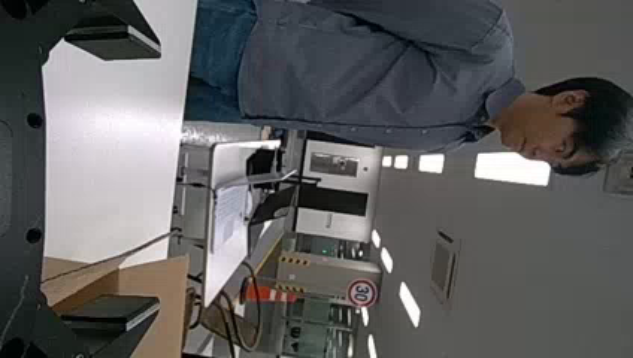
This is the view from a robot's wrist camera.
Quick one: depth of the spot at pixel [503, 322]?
approx. 274.1 centimetres
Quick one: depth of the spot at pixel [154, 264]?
approx. 31.4 centimetres
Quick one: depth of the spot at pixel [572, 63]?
approx. 233.3 centimetres
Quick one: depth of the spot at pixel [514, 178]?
approx. 279.2 centimetres
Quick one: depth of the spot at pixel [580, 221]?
approx. 205.5 centimetres
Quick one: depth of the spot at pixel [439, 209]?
approx. 458.8 centimetres
